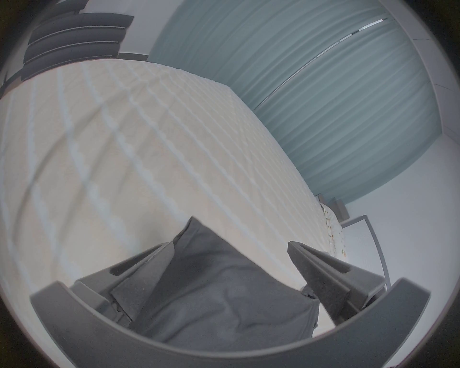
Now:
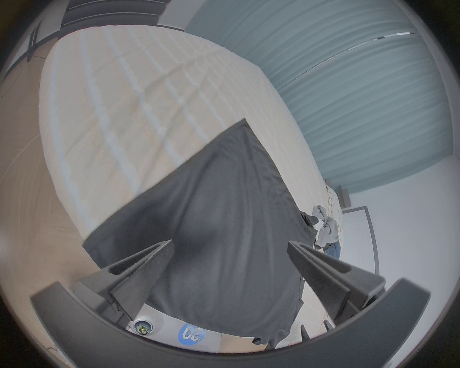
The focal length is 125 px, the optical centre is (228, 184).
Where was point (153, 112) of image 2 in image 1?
out of view
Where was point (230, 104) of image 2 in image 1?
[164, 179]
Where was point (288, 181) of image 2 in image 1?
[282, 260]
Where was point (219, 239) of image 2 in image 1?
out of view
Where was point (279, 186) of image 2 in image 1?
[268, 292]
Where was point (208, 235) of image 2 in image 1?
out of view
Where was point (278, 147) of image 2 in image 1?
[264, 210]
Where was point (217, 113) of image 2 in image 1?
[127, 226]
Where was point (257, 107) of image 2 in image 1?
[226, 151]
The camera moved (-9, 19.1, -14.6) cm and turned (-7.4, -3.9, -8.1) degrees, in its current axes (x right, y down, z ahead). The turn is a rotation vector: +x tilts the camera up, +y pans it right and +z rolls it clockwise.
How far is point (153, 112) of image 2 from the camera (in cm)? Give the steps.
Match in image 1: out of view, so can't triangulate
Depth ≈ 17.3 cm
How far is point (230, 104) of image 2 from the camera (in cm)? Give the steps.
Match in image 1: (164, 179)
Lens distortion: too large to triangulate
Depth ≈ 33.0 cm
